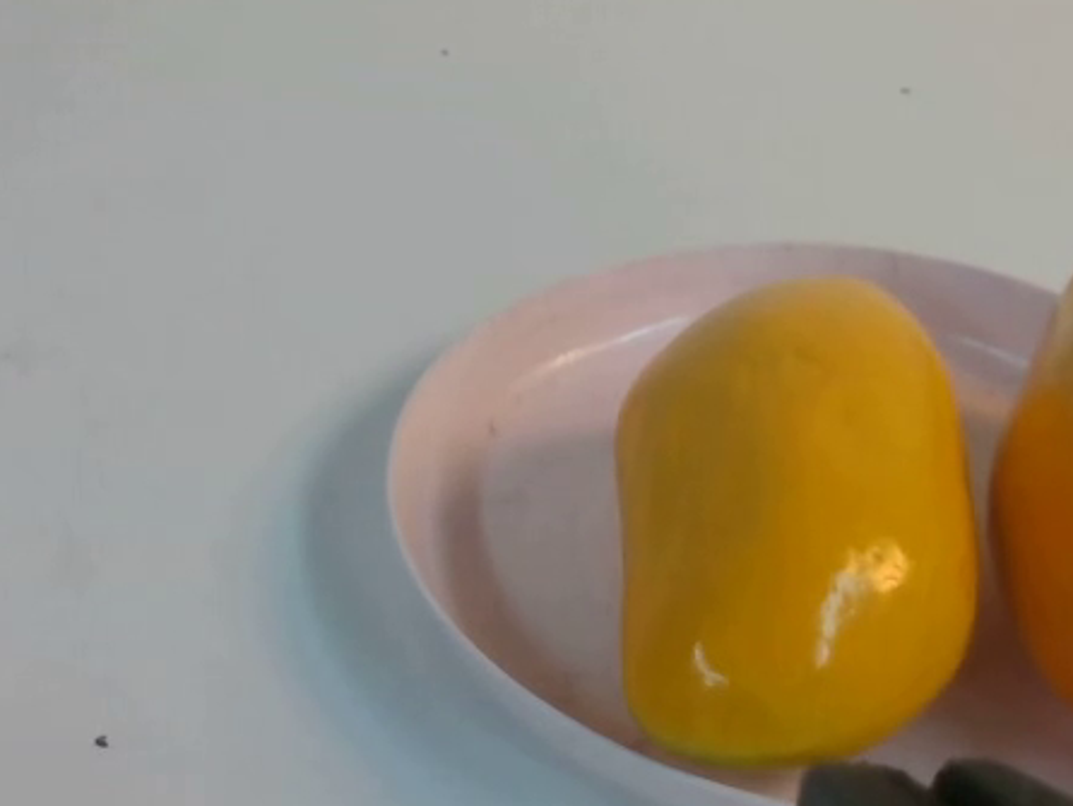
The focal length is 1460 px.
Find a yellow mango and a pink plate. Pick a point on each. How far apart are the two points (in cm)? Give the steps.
Yellow mango: pixel (799, 532), depth: about 24.5 cm
Pink plate: pixel (506, 518), depth: about 33.1 cm
Difference across the image: about 4.0 cm
Depth difference = 33.1 - 24.5 = 8.6 cm
Straight-line distance = sqrt(difference across the image^2 + depth difference^2) = sqrt(4.0^2 + 8.6^2) = 9.5 cm
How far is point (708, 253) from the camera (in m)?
0.376
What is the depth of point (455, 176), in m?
0.459
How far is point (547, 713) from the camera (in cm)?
26.2
